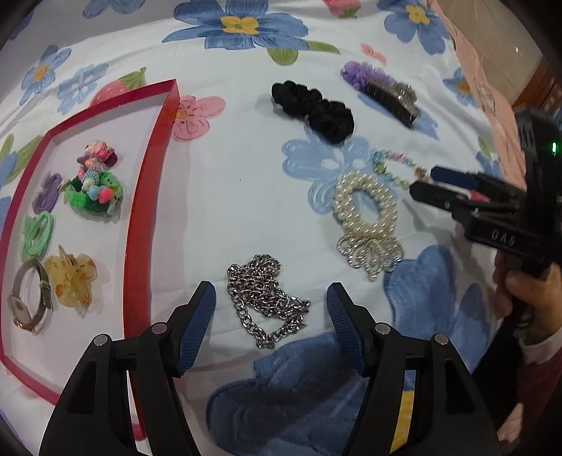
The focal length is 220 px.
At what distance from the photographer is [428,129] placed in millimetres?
239

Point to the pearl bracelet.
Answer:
(366, 207)

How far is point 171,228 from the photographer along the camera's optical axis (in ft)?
0.445

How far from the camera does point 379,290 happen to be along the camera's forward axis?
12.3 centimetres

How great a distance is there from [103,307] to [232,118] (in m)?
0.191

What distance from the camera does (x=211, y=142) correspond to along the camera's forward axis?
171mm

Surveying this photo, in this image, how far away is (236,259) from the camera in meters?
0.134

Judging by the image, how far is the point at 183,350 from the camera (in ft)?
0.220

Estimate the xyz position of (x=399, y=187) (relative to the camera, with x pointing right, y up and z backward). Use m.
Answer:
(0.124, 0.042, -0.180)

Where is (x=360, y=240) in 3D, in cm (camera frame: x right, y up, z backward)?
(6.3, -0.6, -14.5)

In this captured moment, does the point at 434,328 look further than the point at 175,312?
Yes

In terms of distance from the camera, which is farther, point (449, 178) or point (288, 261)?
point (449, 178)

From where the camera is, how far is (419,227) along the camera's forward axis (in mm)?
161

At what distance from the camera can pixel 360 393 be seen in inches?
3.51

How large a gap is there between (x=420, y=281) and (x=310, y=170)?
4.73 inches

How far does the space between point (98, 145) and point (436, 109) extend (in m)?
0.563

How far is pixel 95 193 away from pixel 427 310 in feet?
0.787
